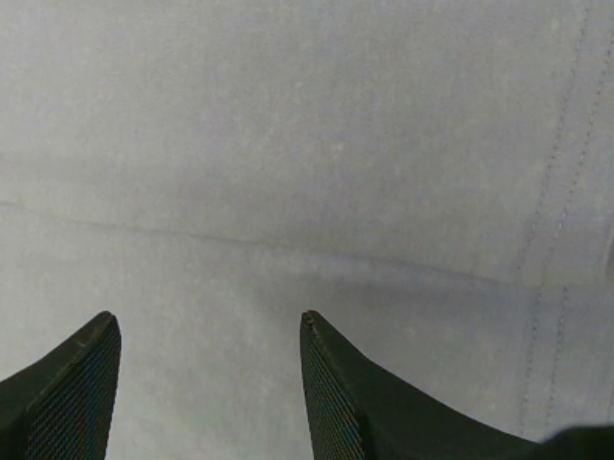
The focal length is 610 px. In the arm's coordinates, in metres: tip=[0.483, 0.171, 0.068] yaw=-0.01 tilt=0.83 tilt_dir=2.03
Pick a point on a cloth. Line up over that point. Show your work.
Cloth: at (387, 104)
Spot straight below the gripper: (281, 285)
Offset right in the image: about 0.031 m
Offset up in the image: about 0.054 m
Image right, in the arm's axes = (cos(yaw), sin(yaw)) = (cos(-0.01), sin(-0.01)) = (1.000, -0.010)
Image up, in the arm's axes = (-sin(yaw), cos(yaw)) = (0.010, 1.000)
Move = offset right * image right + offset up * image up = 0.031 * (1.000, -0.010) + 0.054 * (0.010, 1.000) = (0.032, 0.054) m
New position = tip + move = (0.483, 0.171) + (0.032, 0.054) = (0.515, 0.225) m
Length of the move = sqrt(0.032^2 + 0.054^2) = 0.063 m
Lined up before moving (within 0.02 m)? 0.063 >= 0.02, so no
